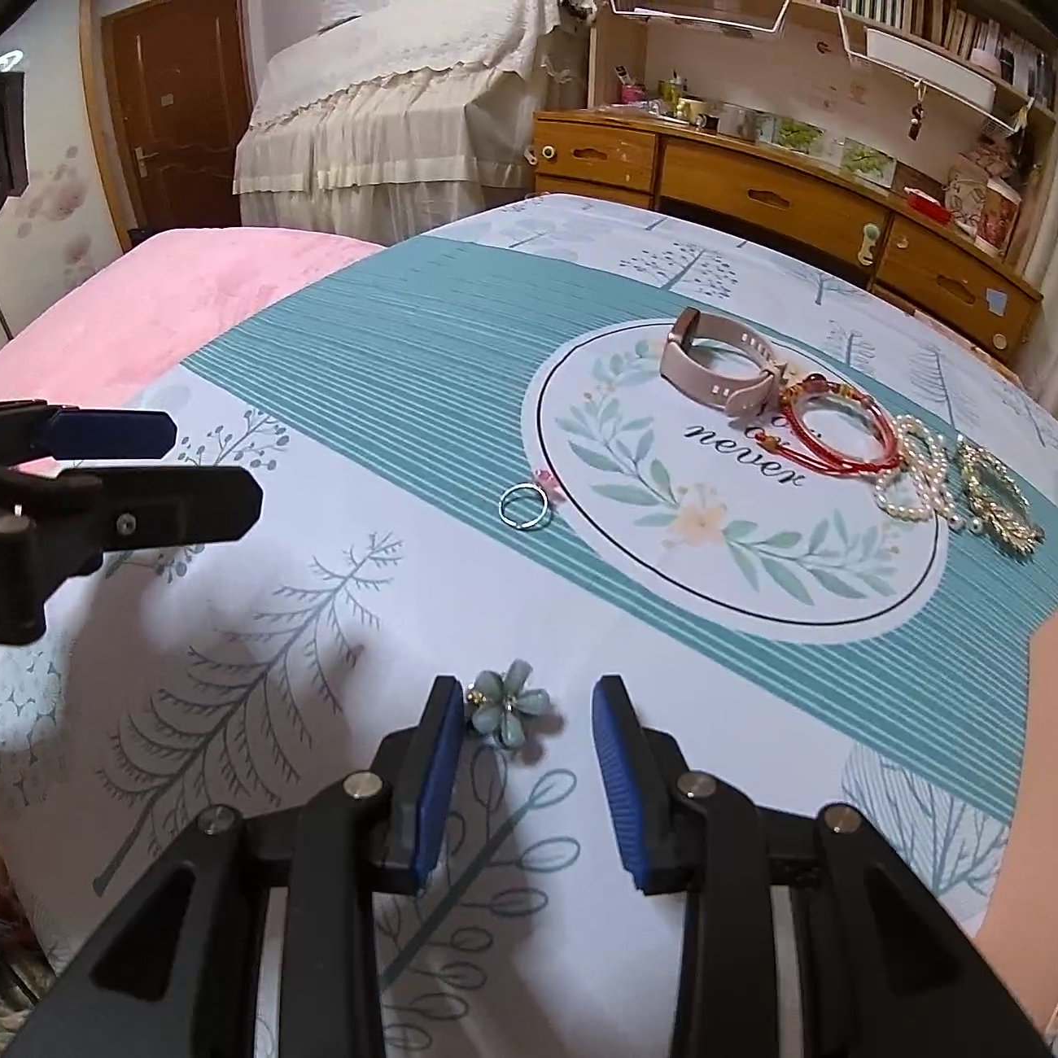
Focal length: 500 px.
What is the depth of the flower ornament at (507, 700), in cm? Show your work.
True span ≈ 1.7 cm
Edges: (476, 677), (530, 717)
Apparent span = √((530 − 476)² + (717 − 677)²) = 67 px
Depth = focal length × true span / apparent span = 500 × 1.7 / 67 = 12.7 cm
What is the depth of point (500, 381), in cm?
21.4
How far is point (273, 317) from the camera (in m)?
0.27
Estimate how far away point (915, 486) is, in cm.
18.0
